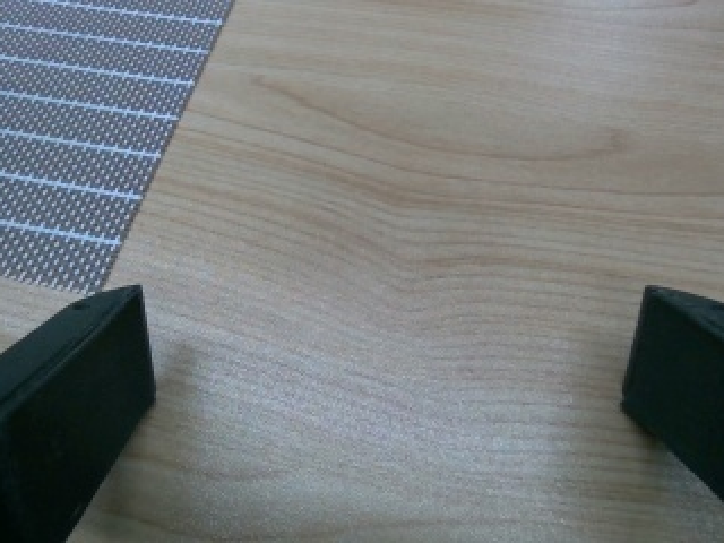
Q1. What's the depth of the spot at pixel [451, 37] in this frame?
A1. About 0.143 m.

Q2. dist the spot at pixel [451, 37] to the spot at pixel [252, 231]?
A2. About 0.083 m.

Q3. Find the distance between the spot at pixel [209, 89] and the camera.
A3. About 0.131 m.

Q4. Figure out whether the spot at pixel [252, 231] or the spot at pixel [157, 55] is nearer the camera.
A4. The spot at pixel [252, 231].

Q5. What's the distance from my viewpoint to the spot at pixel [71, 114]?
A5. About 0.126 m.

Q6. Between the spot at pixel [71, 114] and the spot at pixel [209, 89], how far is it?
A6. About 0.037 m.

Q7. Can you tell if the spot at pixel [182, 397] is more than 0.2 m away from the camera? Write 1 for yes and 0 for no.
A7. 0

Q8. How far does the camera sit from the spot at pixel [329, 460]?
A8. About 0.093 m.

